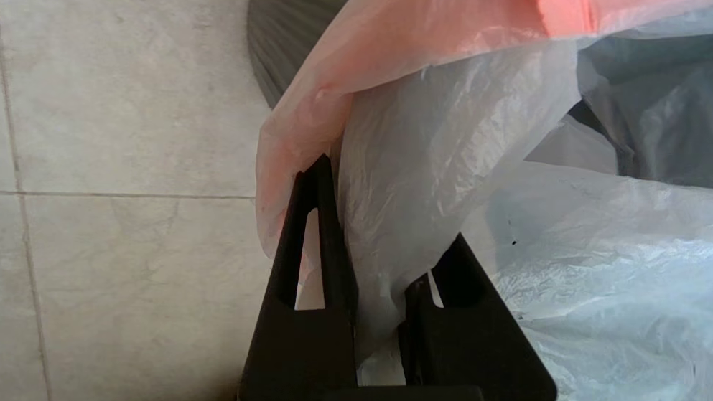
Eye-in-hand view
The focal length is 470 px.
<question>So how far away from us is the surface at (230, 300) in this picture? I need it in meters.</question>
<answer>Approximately 0.453 meters</answer>
<question>What is the Euclidean distance between the surface at (6, 397) and the surface at (230, 300)? I need it in meters.</question>
<answer>Approximately 0.233 meters</answer>
<question>Determine whether the surface at (139, 168) or the surface at (217, 234) is closer to the camera.</question>
<answer>The surface at (139, 168)</answer>
<question>Camera-to-surface at (6, 397) range? I need it in meters.</question>
<answer>Approximately 0.425 meters</answer>
<question>How far is the surface at (217, 234) away from the surface at (87, 89)? I need it in meters.</question>
<answer>Approximately 0.159 meters</answer>
<question>Between the surface at (165, 259) and the surface at (54, 321), how far is it? I need it in meters.</question>
<answer>Approximately 0.116 meters</answer>
<question>Need the closer of the surface at (87, 89) and the surface at (54, 321) to the camera.</question>
<answer>The surface at (87, 89)</answer>
